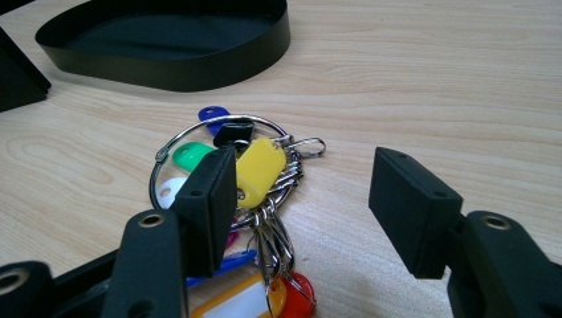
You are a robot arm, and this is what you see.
### Estimate how far pixel (31, 15) lies from pixel (495, 23) in the physical scene.
~63.9 centimetres

### Please estimate how far pixel (318, 25) lies from pixel (316, 15).
~2.7 centimetres

### Pixel (31, 15): more than 22 centimetres from the lens or not?
yep

### closer to camera: pixel (341, 126) or pixel (316, 15)?
pixel (341, 126)

### Range to pixel (318, 25)?
~29.6 centimetres

### How far back from the lens is pixel (544, 114)?
~17.1 centimetres

